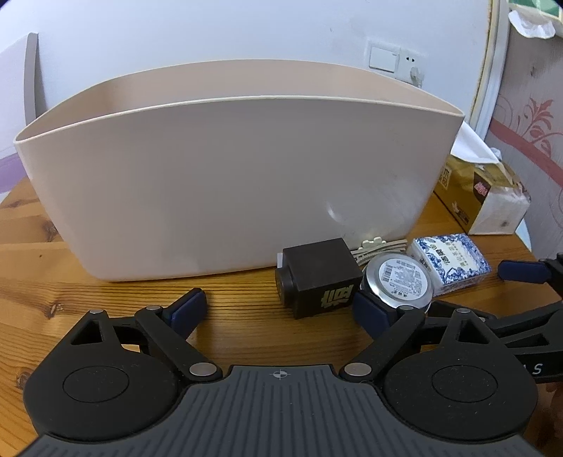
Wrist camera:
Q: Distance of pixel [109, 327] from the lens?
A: 7.4 centimeters
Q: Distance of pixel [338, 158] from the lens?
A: 11.6 centimeters
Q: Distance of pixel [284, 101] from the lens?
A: 9.0 centimeters
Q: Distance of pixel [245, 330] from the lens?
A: 14.6 centimeters
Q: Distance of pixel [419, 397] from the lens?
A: 4.5 centimeters
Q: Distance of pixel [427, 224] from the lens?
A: 23.4 centimeters
